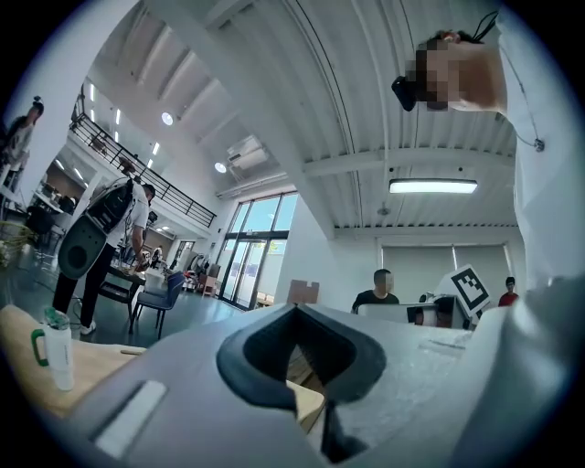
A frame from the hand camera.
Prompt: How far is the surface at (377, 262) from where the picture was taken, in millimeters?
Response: 2613 mm or so.

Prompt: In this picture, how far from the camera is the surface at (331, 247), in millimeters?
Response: Looks like 3230 mm.

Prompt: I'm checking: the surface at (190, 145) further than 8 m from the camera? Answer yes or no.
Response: no

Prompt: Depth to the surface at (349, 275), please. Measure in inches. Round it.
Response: Maybe 109 in.

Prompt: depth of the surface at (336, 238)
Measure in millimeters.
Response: That's 3266 mm.

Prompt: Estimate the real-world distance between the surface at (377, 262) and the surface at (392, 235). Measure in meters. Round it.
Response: 0.72 m or so.

